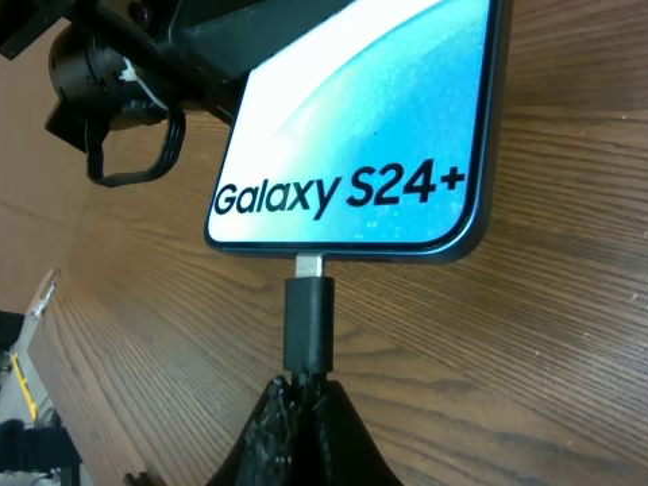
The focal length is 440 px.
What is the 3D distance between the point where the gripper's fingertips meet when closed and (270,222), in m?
0.042

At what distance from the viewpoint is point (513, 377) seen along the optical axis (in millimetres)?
230

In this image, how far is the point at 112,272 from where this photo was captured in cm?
57.8

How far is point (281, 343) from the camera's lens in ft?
1.126

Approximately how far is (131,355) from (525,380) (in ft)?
1.356

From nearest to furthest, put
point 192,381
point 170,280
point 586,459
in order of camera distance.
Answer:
1. point 586,459
2. point 192,381
3. point 170,280

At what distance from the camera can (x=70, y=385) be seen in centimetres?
56.0

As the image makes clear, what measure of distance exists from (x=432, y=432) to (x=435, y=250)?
20.6 centimetres

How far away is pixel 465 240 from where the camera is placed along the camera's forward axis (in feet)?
0.248

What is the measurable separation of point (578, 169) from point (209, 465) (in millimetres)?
341

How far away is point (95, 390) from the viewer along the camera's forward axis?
515 millimetres

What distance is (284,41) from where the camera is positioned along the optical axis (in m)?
0.121

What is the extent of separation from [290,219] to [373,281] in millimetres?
210

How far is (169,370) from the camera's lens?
430 millimetres

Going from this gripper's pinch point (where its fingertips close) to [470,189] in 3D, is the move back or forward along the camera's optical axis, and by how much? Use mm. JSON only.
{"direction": "back", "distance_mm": 19}

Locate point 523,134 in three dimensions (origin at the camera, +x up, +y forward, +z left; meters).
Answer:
(0.066, 0.266, -0.120)

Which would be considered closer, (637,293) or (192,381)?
(637,293)

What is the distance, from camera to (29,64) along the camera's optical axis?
0.608 m

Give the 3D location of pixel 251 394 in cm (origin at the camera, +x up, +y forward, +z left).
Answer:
(-12.1, 34.8, 5.8)

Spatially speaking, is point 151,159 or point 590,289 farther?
point 151,159

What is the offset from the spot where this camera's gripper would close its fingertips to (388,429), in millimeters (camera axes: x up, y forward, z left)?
(-79, 171, -41)

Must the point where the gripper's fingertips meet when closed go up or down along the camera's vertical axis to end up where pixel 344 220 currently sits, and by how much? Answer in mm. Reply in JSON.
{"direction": "up", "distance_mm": 39}

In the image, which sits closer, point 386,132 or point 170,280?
point 386,132

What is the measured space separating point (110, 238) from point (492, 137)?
633 millimetres

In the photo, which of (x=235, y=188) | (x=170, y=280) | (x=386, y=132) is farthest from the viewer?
(x=170, y=280)

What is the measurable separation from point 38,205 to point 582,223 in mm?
727

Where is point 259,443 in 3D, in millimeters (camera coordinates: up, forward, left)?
(-30, 64, 9)
